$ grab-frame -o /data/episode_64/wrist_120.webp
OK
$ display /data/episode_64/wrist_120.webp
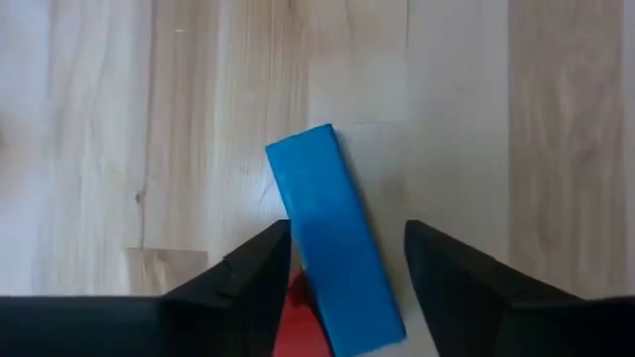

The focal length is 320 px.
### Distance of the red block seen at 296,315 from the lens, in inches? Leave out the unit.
5.1

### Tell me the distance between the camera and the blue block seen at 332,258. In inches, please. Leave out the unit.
4.8

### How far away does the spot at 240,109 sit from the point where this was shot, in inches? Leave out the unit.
5.8

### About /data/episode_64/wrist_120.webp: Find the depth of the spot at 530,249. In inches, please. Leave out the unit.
5.3

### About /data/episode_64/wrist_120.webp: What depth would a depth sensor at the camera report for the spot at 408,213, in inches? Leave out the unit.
5.5

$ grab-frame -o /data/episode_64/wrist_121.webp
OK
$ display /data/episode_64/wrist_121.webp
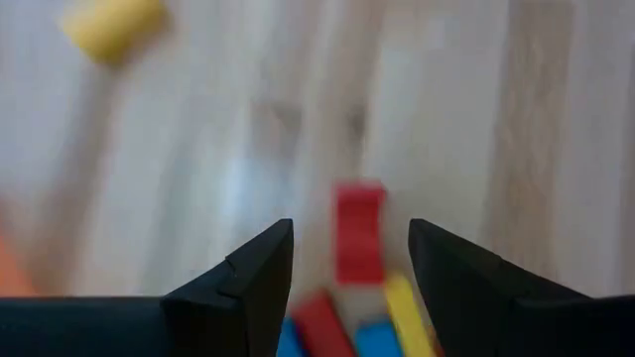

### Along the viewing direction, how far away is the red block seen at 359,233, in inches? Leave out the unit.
7.9

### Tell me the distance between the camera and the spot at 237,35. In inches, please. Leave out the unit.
9.2

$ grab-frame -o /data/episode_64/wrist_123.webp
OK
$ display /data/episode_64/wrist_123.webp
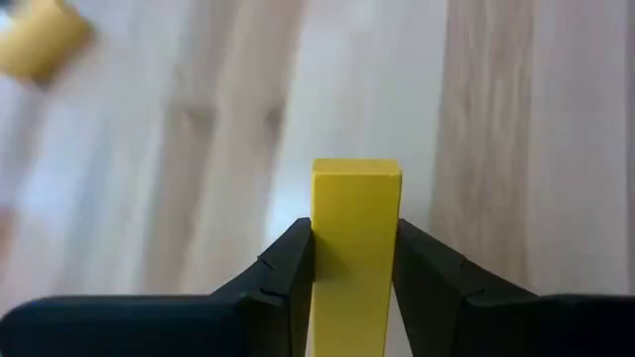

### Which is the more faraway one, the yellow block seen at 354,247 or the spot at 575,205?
spot at 575,205

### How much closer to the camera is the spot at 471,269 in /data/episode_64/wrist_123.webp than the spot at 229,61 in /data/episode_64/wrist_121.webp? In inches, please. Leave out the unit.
6.4

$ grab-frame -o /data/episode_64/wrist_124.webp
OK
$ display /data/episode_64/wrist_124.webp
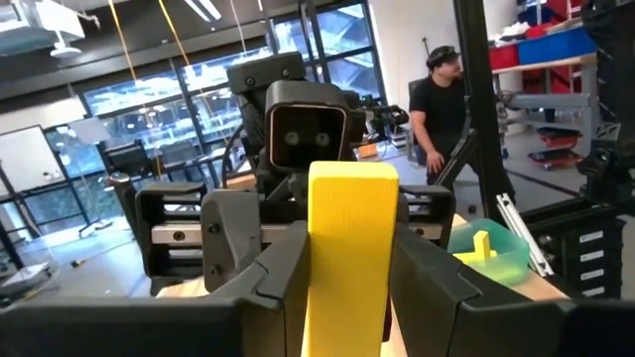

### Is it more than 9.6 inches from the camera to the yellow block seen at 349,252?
Nope

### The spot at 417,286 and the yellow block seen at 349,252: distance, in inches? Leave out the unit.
1.1

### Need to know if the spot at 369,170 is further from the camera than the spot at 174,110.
Nope

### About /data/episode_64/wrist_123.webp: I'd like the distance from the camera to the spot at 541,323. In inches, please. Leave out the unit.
1.6

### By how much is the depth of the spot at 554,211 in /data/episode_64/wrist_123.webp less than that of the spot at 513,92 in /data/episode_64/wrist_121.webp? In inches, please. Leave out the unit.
2.9

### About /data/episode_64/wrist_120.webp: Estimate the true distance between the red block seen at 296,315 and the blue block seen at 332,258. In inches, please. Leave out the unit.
1.2

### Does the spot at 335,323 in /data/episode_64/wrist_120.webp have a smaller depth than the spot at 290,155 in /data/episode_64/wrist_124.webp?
Yep

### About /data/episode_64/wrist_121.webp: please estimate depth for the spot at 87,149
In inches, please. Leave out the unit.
8.9

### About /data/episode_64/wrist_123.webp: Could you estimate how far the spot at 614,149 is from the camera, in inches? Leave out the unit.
6.2

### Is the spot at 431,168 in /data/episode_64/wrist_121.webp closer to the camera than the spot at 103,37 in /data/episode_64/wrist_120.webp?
Nope

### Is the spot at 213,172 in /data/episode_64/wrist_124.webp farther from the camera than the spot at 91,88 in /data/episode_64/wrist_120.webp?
Yep

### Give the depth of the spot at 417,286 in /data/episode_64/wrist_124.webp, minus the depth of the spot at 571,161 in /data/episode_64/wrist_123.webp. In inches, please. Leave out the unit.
-3.3

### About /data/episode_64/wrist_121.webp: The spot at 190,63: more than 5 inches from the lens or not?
Yep

